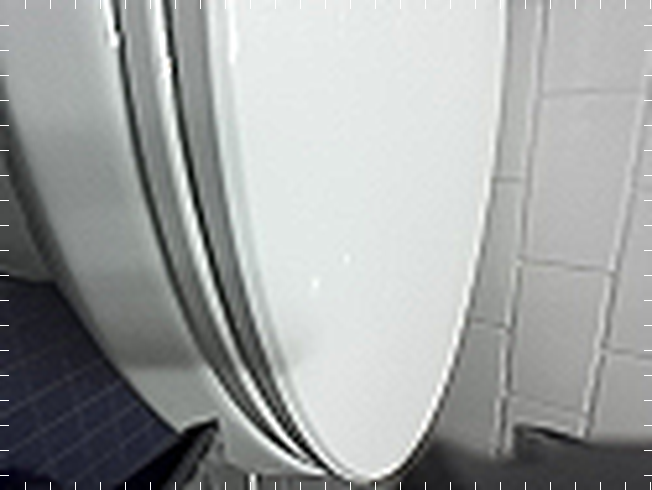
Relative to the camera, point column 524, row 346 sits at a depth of 20.8 inches.
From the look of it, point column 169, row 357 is 8.1 inches from the camera.
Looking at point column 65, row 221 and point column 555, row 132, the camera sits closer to point column 65, row 221.
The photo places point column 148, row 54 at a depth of 5.7 inches.
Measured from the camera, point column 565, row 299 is 19.6 inches away.
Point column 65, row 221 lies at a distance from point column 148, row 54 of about 3.1 inches.
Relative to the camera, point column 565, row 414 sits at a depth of 20.7 inches.
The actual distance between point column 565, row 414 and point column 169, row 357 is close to 18.7 inches.
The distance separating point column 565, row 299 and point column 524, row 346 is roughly 2.7 inches.
